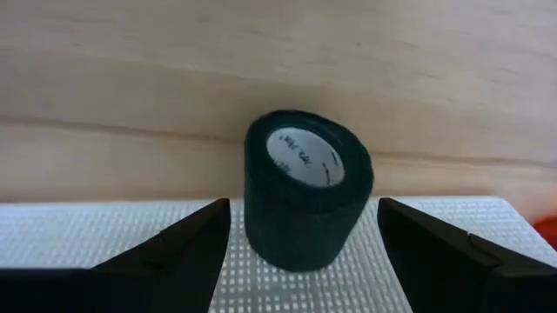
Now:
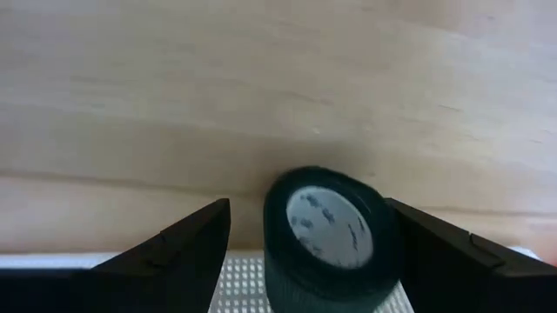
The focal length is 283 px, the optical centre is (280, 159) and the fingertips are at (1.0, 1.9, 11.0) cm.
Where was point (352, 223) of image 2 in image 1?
[326, 161]
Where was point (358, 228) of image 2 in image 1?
[331, 161]
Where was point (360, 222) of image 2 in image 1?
[333, 154]
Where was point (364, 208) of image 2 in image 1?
[336, 142]
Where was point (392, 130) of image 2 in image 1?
[356, 70]
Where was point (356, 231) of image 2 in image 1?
[329, 167]
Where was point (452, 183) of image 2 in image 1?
[421, 126]
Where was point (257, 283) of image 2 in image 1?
[238, 226]
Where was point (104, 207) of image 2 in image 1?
[94, 155]
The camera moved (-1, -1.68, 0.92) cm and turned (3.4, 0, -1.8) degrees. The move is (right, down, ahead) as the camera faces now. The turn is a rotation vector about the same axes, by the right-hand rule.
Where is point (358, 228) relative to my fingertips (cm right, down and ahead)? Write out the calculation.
In image 1: (331, 161)
Lens distortion: small
Without the rotation = (331, 161) rotated by (-3.4, 0, 1.8) degrees = (331, 179)
Shift in y = 179 - 228 = -49 px
Pixels from centre = 179 - 159 = 20 px
Depth = (focal length * move down - pixels from centre * move ahead) / shift = (283 * (-1.68) - 20 * 0.92) / (-49) = (-475.44 - 18.4) / (-49) = -493.84 / (-49) = 10.1 cm
Right of the camera = (x - centre x) * depth / focal length = (358 - 280) * 10.1 / 283 = 2.8 cm
Down from the camera = (y - centre y) * depth / focal length = (228 - 159) * 10.1 / 283 = 2.5 cm
From the fingertips = (right, down, depth) - fingertips = (2.8, 2.5, 10.1) - (1.0, 1.9, 11.0) = (1.8, 0.6, -0.9) cm
Between the fingers? yes
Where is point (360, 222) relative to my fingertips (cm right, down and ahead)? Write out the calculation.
In image 1: (333, 154)
Lens distortion: small
Without the rotation = (333, 154) rotated by (-3.4, 0, 1.8) degrees = (333, 172)
Shift in y = 172 - 222 = -50 px
Pixels from centre = 172 - 159 = 13 px
Depth = (focal length * move down - pixels from centre * move ahead) / shift = (283 * (-1.68) - 13 * 0.92) / (-50) = (-475.44 - 11.96) / (-50) = -487.4 / (-50) = 9.7 cm
Right of the camera = (x - centre x) * depth / focal length = (360 - 280) * 9.7 / 283 = 2.7 cm
Down from the camera = (y - centre y) * depth / focal length = (222 - 159) * 9.7 / 283 = 2.2 cm
From the fingertips = (right, down, depth) - fingertips = (2.7, 2.2, 9.7) - (1.0, 1.9, 11.0) = (1.7, 0.3, -1.3) cm
Between the fingers? yes
